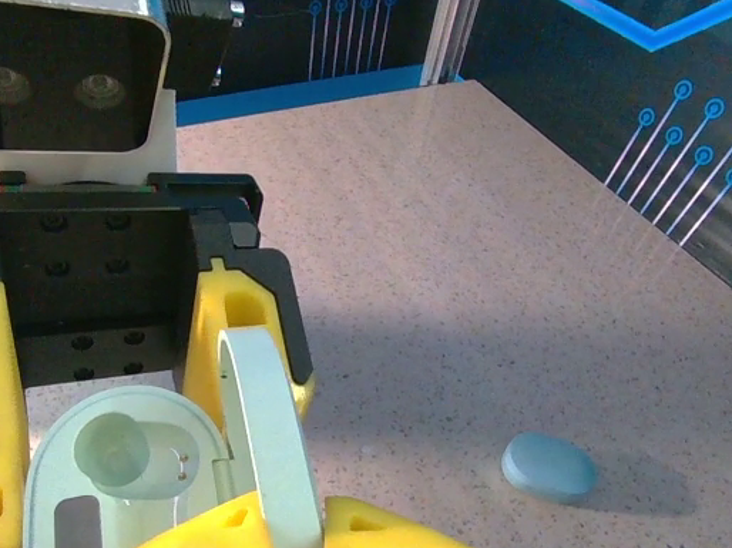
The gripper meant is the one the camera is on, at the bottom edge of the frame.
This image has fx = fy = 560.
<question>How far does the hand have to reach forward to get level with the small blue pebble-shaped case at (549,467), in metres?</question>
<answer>Something like 0.224 m.</answer>
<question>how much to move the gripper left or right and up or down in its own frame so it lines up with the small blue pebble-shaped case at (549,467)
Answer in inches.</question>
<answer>Move 6.6 in to the right and 7.2 in down.</answer>
